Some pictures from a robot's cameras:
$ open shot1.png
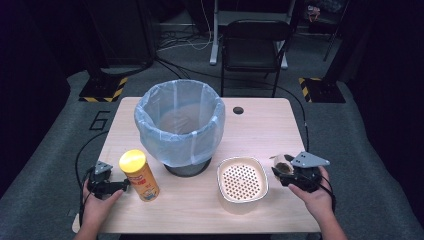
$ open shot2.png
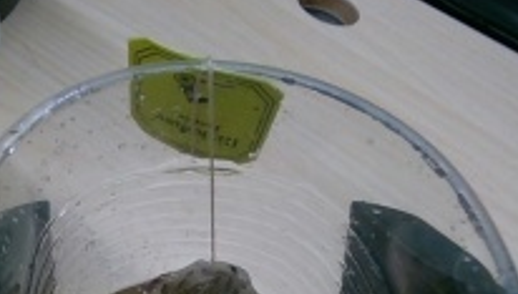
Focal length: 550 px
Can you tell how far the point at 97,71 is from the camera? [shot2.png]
The camera is 32.0cm from the point at 97,71.
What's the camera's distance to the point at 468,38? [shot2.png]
It's roughly 49.1cm from the lens.
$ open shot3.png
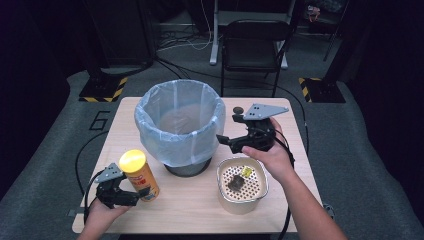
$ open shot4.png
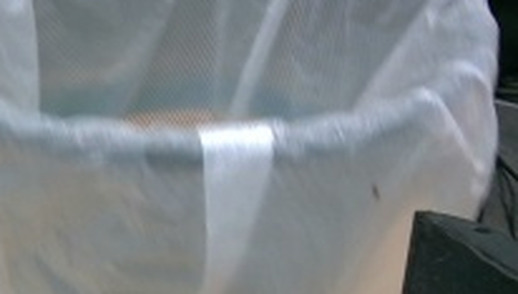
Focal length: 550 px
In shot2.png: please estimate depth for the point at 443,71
Roughly 44.1cm from the viewpoint.
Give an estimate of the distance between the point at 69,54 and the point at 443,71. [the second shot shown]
Somewhere around 27.3cm.
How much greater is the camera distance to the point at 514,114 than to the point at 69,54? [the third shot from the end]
By about 10.7cm.
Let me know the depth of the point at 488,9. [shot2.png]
Roughly 107.1cm.
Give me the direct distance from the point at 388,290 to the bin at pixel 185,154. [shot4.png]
Somewhere around 9.5cm.
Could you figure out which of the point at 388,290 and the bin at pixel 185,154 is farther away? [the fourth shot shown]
The point at 388,290 is farther.
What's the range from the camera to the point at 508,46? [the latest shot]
Maybe 205.4cm.
